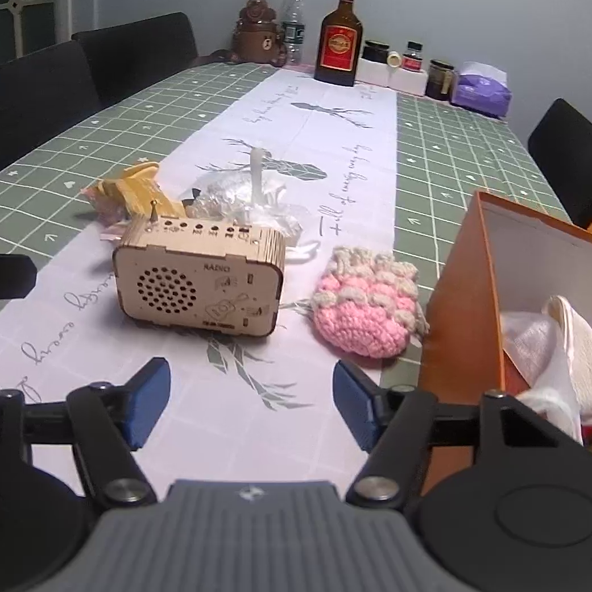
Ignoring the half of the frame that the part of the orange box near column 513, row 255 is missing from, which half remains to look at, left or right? right
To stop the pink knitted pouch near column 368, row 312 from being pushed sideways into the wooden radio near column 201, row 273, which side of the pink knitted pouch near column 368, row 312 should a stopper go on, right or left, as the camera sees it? left
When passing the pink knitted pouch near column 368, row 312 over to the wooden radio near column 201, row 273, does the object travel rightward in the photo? no
